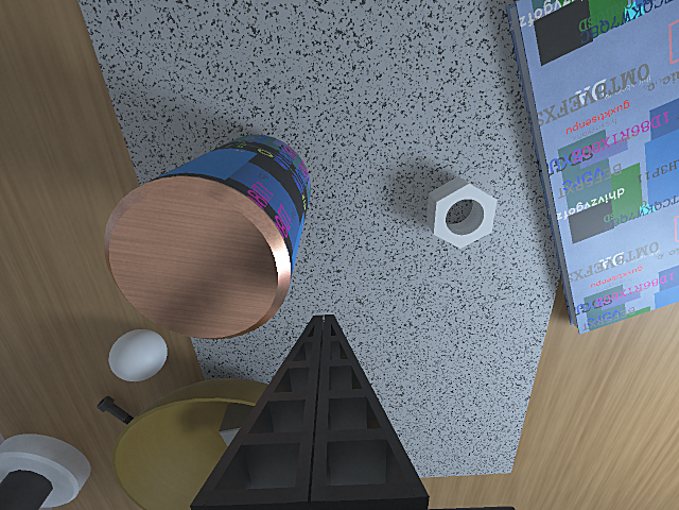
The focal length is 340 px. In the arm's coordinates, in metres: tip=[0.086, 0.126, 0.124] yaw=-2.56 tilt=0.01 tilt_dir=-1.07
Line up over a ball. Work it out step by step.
Ball: pixel (138, 355)
Where the gripper would land: (328, 232)
Offset right in the picture ≈ -0.147 m
Offset up in the picture ≈ -0.077 m
Picture right, in the arm's axes = (cos(yaw), sin(yaw)) = (cos(-2.56), sin(-2.56)) = (-0.836, -0.549)
Picture up, in the arm's axes = (-sin(yaw), cos(yaw)) = (0.549, -0.836)
Move = offset right * picture right + offset up * picture up = -0.147 * (-0.836, -0.549) + (-0.077) * (0.549, -0.836) = (0.081, 0.145) m
New position = tip + move = (0.086, 0.126) + (0.081, 0.145) = (0.167, 0.271) m
Length of the move = sqrt(0.081^2 + 0.145^2) = 0.166 m
Lined up already (within 0.02 m)? 0.166 >= 0.02, so no
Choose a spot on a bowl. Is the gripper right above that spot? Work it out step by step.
Bowl: pixel (177, 442)
Where the gripper would land: (328, 232)
Offset right in the picture ≈ -0.155 m
Offset up in the picture ≈ -0.199 m
Picture right, in the arm's axes = (cos(yaw), sin(yaw)) = (cos(-2.56), sin(-2.56)) = (-0.836, -0.549)
Picture up, in the arm's axes = (-sin(yaw), cos(yaw)) = (0.549, -0.836)
Move = offset right * picture right + offset up * picture up = -0.155 * (-0.836, -0.549) + (-0.199) * (0.549, -0.836) = (0.020, 0.251) m
New position = tip + move = (0.086, 0.126) + (0.020, 0.251) = (0.106, 0.377) m
Length of the move = sqrt(0.020^2 + 0.251^2) = 0.252 m
Lined up (within 0.02 m)? 0.252 >= 0.02, so no
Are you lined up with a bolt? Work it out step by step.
Bolt: pixel (114, 409)
Where the gripper would land: (328, 232)
Offset right in the picture ≈ -0.208 m
Offset up in the picture ≈ -0.162 m
Picture right, in the arm's axes = (cos(yaw), sin(yaw)) = (cos(-2.56), sin(-2.56)) = (-0.836, -0.549)
Picture up, in the arm's axes = (-sin(yaw), cos(yaw)) = (0.549, -0.836)
Move = offset right * picture right + offset up * picture up = -0.208 * (-0.836, -0.549) + (-0.162) * (0.549, -0.836) = (0.085, 0.250) m
New position = tip + move = (0.086, 0.126) + (0.085, 0.250) = (0.171, 0.376) m
Length of the move = sqrt(0.085^2 + 0.250^2) = 0.264 m
Lined up (within 0.02 m)? 0.264 >= 0.02, so no
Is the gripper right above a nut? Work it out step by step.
Nut: pixel (471, 223)
Where the gripper would land: (328, 232)
Offset right in the picture ≈ 0.098 m
Offset up in the picture ≈ 0.006 m
Picture right, in the arm's axes = (cos(yaw), sin(yaw)) = (cos(-2.56), sin(-2.56)) = (-0.836, -0.549)
Picture up, in the arm's axes = (-sin(yaw), cos(yaw)) = (0.549, -0.836)
Move = offset right * picture right + offset up * picture up = 0.098 * (-0.836, -0.549) + 0.006 * (0.549, -0.836) = (-0.079, -0.059) m
New position = tip + move = (0.086, 0.126) + (-0.079, -0.059) = (0.007, 0.067) m
Length of the move = sqrt((-0.079)^2 + (-0.059)^2) = 0.099 m
Lined up (within 0.02 m)? 0.099 >= 0.02, so no
